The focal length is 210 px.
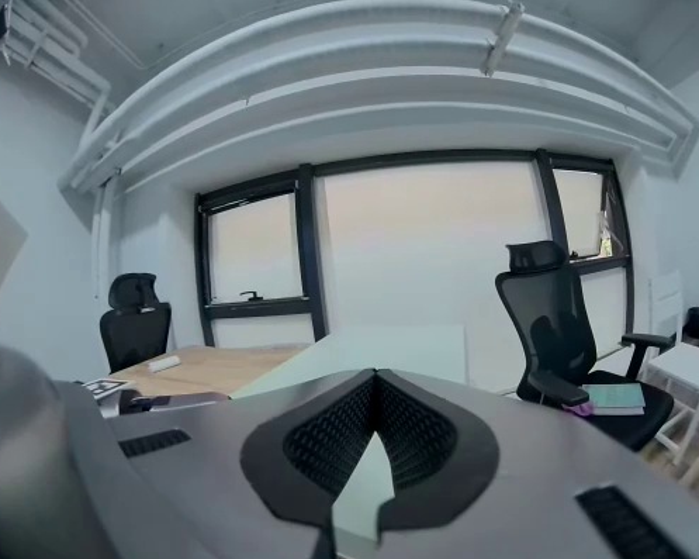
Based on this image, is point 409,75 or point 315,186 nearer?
point 409,75

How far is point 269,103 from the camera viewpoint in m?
0.875

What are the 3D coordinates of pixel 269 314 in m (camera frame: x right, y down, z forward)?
(-0.495, 0.218, 1.302)

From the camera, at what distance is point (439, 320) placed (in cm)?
118.4

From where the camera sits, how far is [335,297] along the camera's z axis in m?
1.294

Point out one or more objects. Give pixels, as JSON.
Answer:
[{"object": "thin board", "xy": [357, 356]}]

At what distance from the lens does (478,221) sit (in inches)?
43.96

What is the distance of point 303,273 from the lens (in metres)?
1.251

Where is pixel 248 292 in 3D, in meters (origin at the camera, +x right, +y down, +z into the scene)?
(-0.665, 0.088, 1.368)

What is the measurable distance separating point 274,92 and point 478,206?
4.256 feet

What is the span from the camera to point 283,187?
1.257 m

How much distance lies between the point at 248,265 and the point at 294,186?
1.926 ft

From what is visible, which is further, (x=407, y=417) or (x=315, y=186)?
(x=315, y=186)

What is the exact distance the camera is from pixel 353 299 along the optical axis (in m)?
1.272

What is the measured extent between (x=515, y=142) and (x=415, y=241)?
925 millimetres

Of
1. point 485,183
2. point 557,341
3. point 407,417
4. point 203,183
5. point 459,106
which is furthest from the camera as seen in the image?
point 203,183

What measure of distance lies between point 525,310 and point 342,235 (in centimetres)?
104.2

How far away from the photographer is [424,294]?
1.194 m
